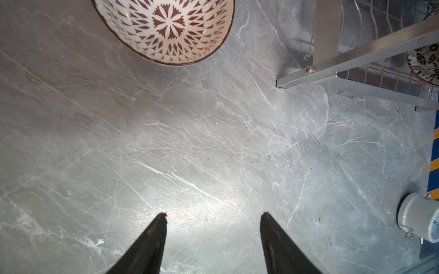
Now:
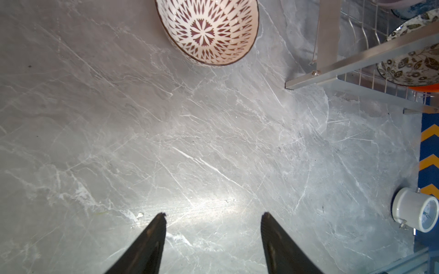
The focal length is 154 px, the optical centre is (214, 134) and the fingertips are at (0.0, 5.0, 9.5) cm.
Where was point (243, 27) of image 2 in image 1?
[217, 14]
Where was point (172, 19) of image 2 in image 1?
[124, 4]
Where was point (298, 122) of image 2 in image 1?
[291, 126]
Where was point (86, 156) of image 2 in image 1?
[28, 178]
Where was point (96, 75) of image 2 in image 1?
[34, 80]
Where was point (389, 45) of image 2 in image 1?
[405, 34]
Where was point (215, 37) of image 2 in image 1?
[186, 27]
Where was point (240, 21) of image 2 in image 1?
[214, 6]
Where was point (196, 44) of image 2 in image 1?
[161, 36]
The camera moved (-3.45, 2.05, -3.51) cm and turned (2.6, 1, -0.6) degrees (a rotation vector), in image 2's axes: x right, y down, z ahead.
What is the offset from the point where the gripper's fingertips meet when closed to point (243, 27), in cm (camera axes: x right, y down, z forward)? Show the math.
Match in image 1: (217, 14)
Lens distortion: small
Without the rotation = (217, 14) rotated by (-2.6, -1, 0.6) degrees = (215, 25)
Shift in x = 215 - 243 = -28 px
Pixels from centre = 215 - 214 = 1 px
Depth = (focal length * move right - pixels from centre * move ahead) / shift = (154 * (-3.45) - 1 * (-3.51)) / (-28) = (-531.3 - (-3.51)) / (-28) = -527.79 / (-28) = 18.8 cm
Right of the camera: about 3.5 cm
Down from the camera: about -12.2 cm
From the fingertips = (right, down, depth) - fingertips = (3.5, -12.2, 18.8) - (0.0, 5.0, 9.5) = (3.5, -17.2, 9.3) cm
Between the fingers? no
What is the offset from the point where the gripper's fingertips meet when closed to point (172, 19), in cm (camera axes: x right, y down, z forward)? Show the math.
Match in image 1: (124, 4)
Lens distortion: small
Without the rotation = (124, 4) rotated by (-2.6, -1, 0.6) degrees = (125, 13)
Shift in x = 125 - 172 = -47 px
Pixels from centre = 125 - 214 = -89 px
Depth = (focal length * move right - pixels from centre * move ahead) / shift = (154 * (-3.45) - (-89) * (-3.51)) / (-47) = (-531.3 - 312.39) / (-47) = -843.69 / (-47) = 18.0 cm
Right of the camera: about -4.9 cm
Down from the camera: about -12.7 cm
From the fingertips = (right, down, depth) - fingertips = (-4.9, -12.7, 18.0) - (0.0, 5.0, 9.5) = (-4.9, -17.7, 8.5) cm
Between the fingers? no
